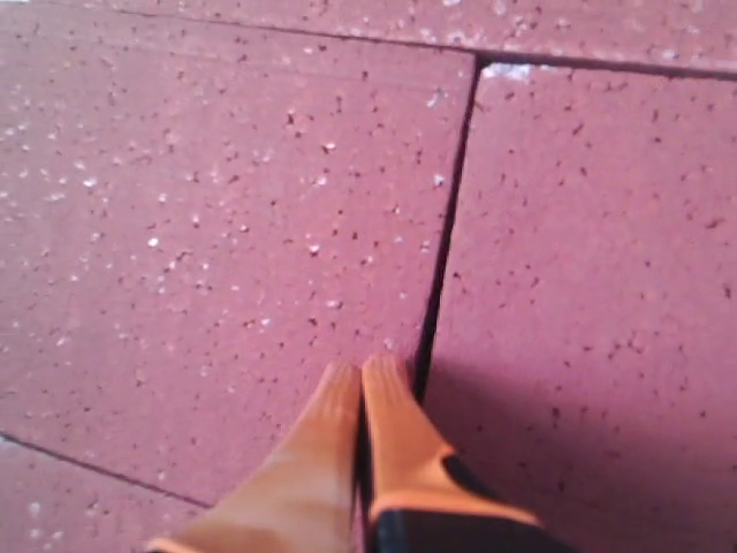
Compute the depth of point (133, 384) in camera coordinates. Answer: Approx. 153 mm.
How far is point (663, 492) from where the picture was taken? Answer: Approx. 119 mm.
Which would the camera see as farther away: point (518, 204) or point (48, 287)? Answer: Point (48, 287).
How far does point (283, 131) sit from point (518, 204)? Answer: Approx. 59 mm.
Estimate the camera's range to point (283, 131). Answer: Approx. 141 mm.
